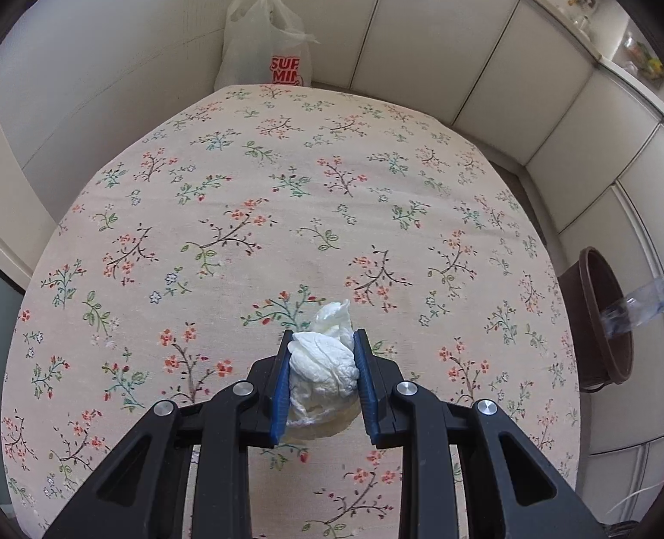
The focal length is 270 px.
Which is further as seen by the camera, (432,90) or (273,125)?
(432,90)

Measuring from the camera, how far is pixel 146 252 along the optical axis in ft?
0.57

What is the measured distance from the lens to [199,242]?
189 millimetres

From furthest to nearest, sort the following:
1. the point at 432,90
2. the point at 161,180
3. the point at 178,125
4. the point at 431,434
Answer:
the point at 432,90
the point at 178,125
the point at 161,180
the point at 431,434

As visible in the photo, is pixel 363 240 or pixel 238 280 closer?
pixel 238 280

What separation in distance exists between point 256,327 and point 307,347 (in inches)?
3.01

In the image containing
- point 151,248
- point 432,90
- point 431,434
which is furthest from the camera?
point 432,90

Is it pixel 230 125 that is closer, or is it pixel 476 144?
pixel 230 125

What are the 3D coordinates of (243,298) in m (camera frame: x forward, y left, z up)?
(0.177, 0.061, -0.020)

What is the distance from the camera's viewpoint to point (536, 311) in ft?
0.78

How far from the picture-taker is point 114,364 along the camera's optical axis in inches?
5.06

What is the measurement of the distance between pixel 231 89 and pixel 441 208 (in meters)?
0.36

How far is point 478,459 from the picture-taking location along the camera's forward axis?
49 mm

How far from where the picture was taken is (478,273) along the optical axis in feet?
0.79

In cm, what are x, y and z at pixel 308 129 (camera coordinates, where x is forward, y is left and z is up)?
(29.3, 2.8, 17.1)

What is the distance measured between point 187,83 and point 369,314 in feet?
2.22

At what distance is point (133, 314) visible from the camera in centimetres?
15.0

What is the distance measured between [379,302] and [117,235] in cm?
23.0

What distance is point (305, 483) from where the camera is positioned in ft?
0.41

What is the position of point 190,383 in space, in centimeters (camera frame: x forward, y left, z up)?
(14.0, 8.9, -7.2)

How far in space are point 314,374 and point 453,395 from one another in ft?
0.46

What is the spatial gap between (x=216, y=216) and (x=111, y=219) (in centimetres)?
10.9

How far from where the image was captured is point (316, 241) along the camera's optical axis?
21.3 cm
